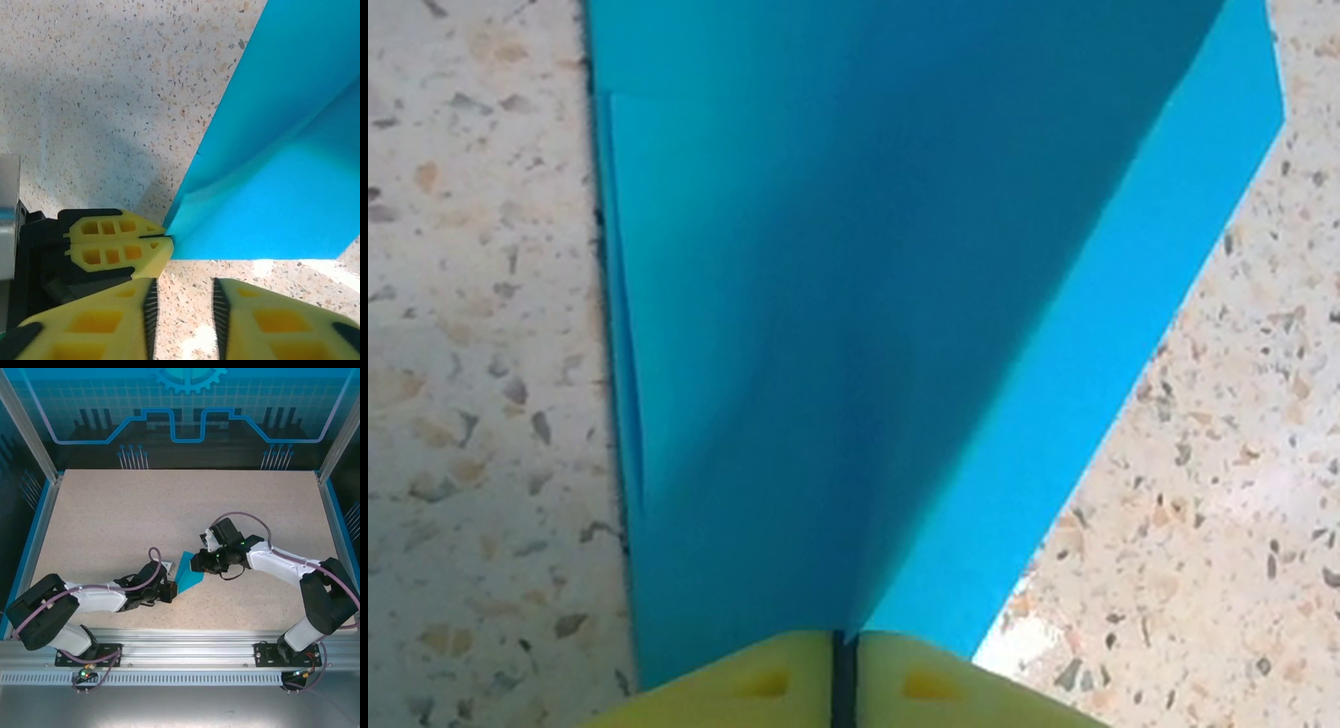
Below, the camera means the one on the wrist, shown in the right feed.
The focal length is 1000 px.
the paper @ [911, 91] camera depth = 11 centimetres
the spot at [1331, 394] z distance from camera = 14 centimetres
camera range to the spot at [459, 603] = 9 centimetres
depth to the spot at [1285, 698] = 13 centimetres
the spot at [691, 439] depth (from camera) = 10 centimetres
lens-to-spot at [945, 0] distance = 12 centimetres
